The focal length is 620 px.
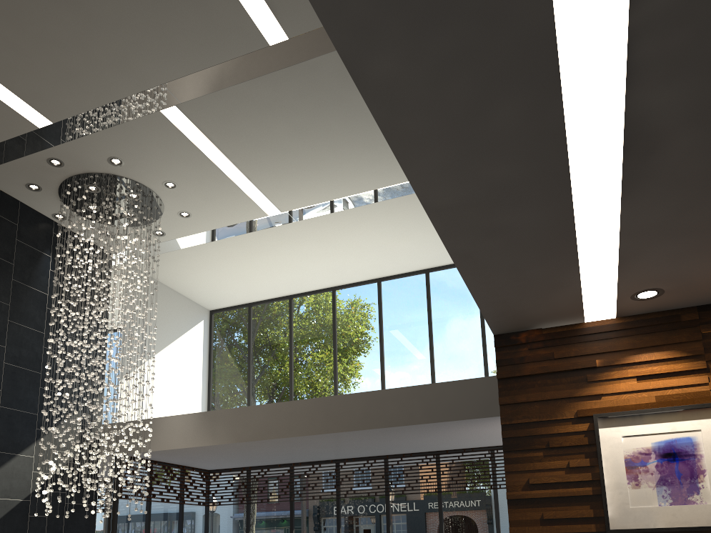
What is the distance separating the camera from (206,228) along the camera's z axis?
936 centimetres

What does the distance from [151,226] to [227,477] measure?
15.3ft

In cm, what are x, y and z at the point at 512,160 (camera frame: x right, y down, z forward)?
(61, -40, 256)

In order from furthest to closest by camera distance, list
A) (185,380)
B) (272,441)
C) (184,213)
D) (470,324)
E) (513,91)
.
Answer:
(185,380), (470,324), (184,213), (272,441), (513,91)

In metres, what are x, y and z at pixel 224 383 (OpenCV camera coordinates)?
(-2.46, 2.16, 11.42)

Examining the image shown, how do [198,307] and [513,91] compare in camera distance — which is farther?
[198,307]

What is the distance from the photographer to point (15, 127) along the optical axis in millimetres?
7295

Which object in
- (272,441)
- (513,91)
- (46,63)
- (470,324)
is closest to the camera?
(513,91)

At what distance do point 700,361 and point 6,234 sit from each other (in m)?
8.01

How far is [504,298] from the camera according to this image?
12.5 ft

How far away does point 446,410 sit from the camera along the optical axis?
7290mm

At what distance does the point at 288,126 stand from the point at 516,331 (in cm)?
409

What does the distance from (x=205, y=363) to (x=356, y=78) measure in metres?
10.2

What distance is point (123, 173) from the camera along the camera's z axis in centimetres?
811

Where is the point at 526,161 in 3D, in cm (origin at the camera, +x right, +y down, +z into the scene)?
(67, -39, 257)

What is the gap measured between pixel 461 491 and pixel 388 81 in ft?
26.3

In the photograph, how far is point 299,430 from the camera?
26.0 feet

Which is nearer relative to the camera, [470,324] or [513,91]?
[513,91]

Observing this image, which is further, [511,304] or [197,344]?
[197,344]

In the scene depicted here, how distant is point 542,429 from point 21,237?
7.31 m

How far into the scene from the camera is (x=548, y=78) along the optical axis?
217 centimetres

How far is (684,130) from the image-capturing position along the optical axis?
7.94 ft

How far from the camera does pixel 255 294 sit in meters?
11.5
